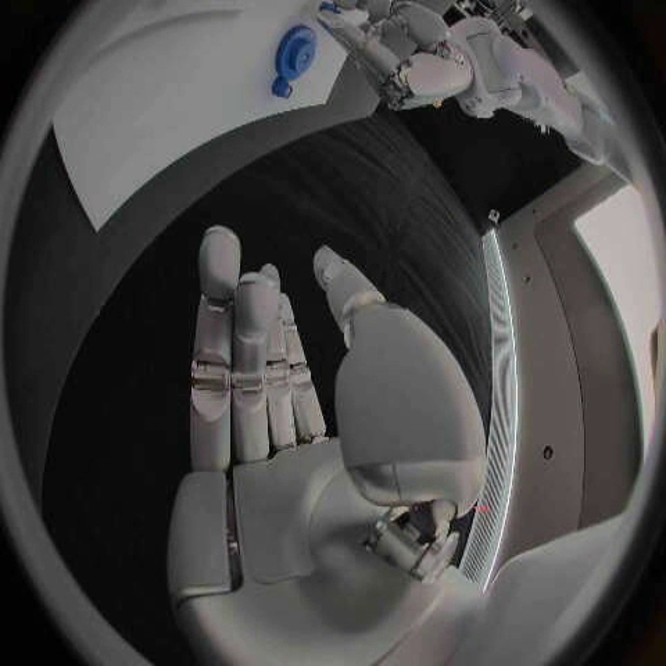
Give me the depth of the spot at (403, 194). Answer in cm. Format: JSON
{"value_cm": 121.5}
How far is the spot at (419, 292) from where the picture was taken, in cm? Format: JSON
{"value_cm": 100.3}
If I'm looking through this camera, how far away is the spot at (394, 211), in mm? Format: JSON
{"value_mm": 1090}
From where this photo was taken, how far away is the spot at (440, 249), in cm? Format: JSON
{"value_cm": 129.0}
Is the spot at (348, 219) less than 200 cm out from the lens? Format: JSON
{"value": true}
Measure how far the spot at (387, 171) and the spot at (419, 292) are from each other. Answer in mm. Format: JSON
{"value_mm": 844}
